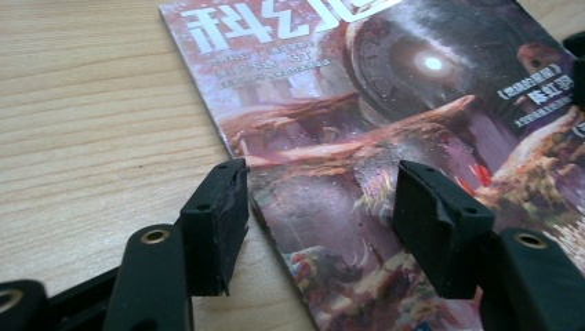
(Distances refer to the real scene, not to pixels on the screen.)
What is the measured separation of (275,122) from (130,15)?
4.61 inches

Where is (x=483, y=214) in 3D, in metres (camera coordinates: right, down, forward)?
(0.042, 0.011, 0.065)

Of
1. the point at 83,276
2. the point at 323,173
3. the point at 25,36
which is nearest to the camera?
the point at 83,276

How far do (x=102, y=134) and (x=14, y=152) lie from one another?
1.16 inches

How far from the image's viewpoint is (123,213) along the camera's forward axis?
0.104 metres

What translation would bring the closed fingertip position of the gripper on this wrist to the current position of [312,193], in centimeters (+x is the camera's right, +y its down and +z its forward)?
(-0.2, 0.8, 0.1)

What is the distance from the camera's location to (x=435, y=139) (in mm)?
135

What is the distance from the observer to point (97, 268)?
0.302 ft

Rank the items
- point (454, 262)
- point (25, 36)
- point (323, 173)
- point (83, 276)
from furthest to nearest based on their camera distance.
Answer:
1. point (25, 36)
2. point (323, 173)
3. point (83, 276)
4. point (454, 262)

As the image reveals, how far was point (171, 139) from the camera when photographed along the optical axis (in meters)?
0.125

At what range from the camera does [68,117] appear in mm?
124

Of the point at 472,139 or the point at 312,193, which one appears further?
the point at 472,139

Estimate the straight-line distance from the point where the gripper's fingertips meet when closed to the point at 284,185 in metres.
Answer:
0.014

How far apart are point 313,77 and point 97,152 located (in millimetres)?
101

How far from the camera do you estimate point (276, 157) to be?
0.120 metres

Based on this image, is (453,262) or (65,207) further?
(65,207)

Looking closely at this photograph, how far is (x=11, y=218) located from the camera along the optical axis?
0.097 meters

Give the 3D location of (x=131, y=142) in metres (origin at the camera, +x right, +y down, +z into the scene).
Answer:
(-0.065, -0.010, 0.121)

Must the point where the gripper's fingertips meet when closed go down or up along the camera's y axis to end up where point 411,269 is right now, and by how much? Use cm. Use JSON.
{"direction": "down", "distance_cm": 3.0}

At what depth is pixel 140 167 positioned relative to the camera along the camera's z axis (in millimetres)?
115

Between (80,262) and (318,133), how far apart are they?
9.6cm

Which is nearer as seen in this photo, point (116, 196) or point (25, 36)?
point (116, 196)

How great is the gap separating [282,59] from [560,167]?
0.139 metres

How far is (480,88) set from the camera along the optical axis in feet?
0.510

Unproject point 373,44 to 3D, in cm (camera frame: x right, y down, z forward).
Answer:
(4.5, -6.9, 16.9)

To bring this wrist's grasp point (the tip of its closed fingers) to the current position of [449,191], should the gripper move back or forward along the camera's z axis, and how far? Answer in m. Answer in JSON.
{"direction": "back", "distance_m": 0.036}

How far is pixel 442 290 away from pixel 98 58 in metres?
0.173
